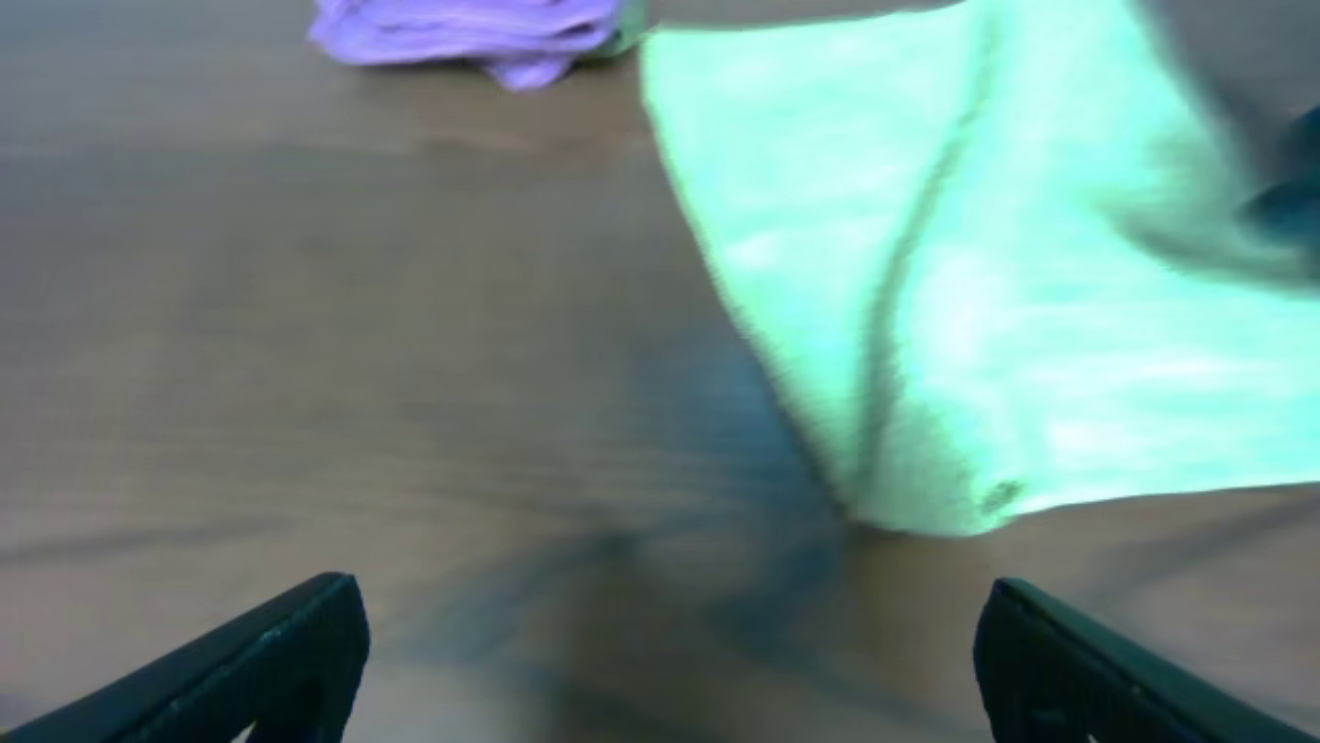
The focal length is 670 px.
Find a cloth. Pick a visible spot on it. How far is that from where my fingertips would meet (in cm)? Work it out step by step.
Where the fingertips would meet: at (657, 610), depth ≈ 9.5 cm
Cloth: at (1024, 318), depth ≈ 26.9 cm
Forward = object depth - fingertip depth = 26.9 - 9.5 = 17.4 cm
Right of the fingertips ≈ 14.6 cm
Down from the fingertips ≈ -5.5 cm
Distance = √(forward² + right² + down²) = √(17.4² + 14.6² + (-5.5)²) = 23.4 cm
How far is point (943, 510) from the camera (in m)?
0.227
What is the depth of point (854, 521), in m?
0.224
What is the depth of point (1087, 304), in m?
0.273
